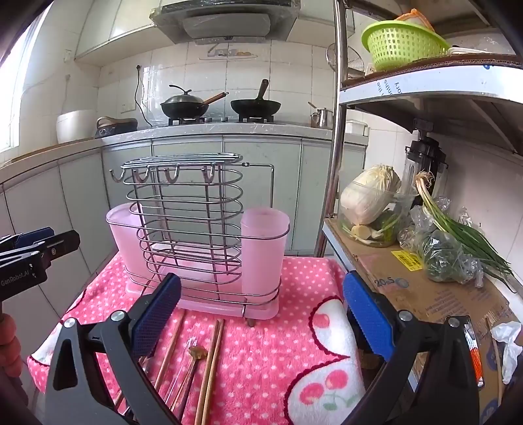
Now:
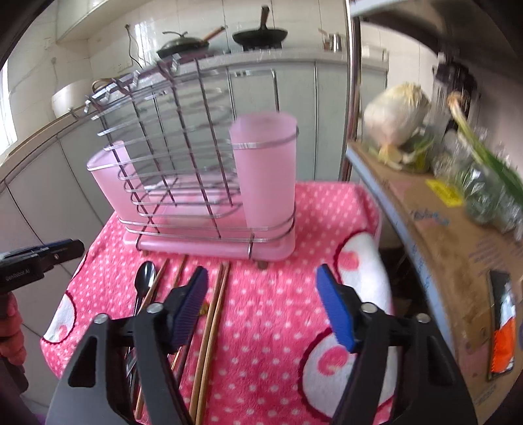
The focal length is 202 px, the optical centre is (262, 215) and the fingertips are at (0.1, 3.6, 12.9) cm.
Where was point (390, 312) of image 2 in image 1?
[356, 357]
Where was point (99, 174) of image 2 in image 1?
[117, 228]
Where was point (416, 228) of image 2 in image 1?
[379, 292]
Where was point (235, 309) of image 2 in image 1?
[230, 356]
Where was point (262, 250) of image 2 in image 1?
[252, 311]
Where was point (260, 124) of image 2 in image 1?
[262, 218]
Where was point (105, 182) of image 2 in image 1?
[122, 237]
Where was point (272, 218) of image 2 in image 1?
[263, 288]
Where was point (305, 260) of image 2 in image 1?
[286, 320]
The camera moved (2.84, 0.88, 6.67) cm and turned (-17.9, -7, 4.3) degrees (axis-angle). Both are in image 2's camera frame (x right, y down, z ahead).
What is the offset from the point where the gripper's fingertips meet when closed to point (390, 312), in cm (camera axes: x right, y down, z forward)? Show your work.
In image 1: (356, 357)
Lens distortion: too large to triangulate
Depth by eye: about 16.9 cm
Right of the camera: about 14.1 cm
Down from the camera: about 10.6 cm
Offset = (right, down, depth) - fingertips = (14.1, 10.6, 16.9) - (0.1, 3.6, 12.9) = (14.0, 7.0, 4.0) cm
Would the fingertips close on that exact spot? no
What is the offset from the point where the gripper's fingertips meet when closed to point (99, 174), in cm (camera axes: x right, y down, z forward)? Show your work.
In image 1: (117, 228)
Lens distortion: too large to triangulate
Depth by eye: about 18.9 cm
Right of the camera: about -20.6 cm
Down from the camera: about -5.2 cm
Offset = (right, down, depth) - fingertips = (-20.6, -5.2, 18.9) - (0.1, 3.6, 12.9) = (-20.7, -8.8, 6.0) cm
Would the fingertips close on that exact spot? no
